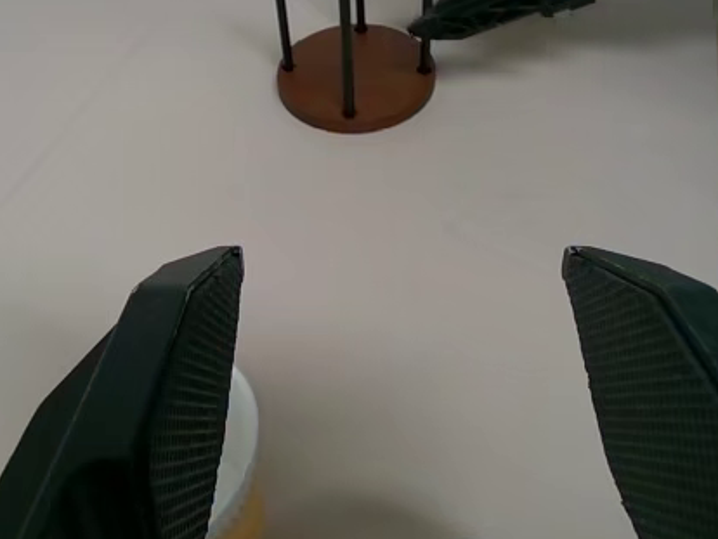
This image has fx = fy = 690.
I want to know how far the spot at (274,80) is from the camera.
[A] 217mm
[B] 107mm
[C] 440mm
[C] 440mm
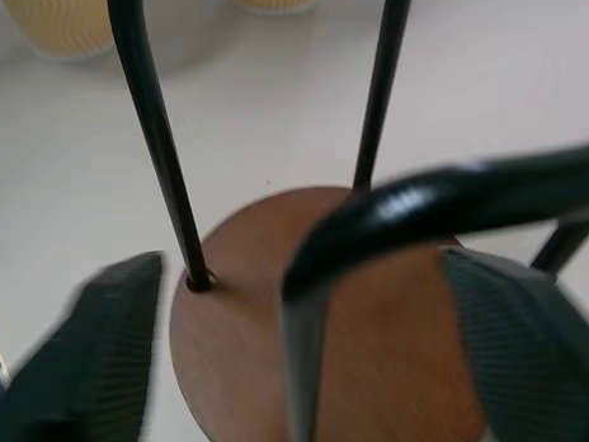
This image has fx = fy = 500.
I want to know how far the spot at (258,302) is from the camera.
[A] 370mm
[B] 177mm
[B] 177mm
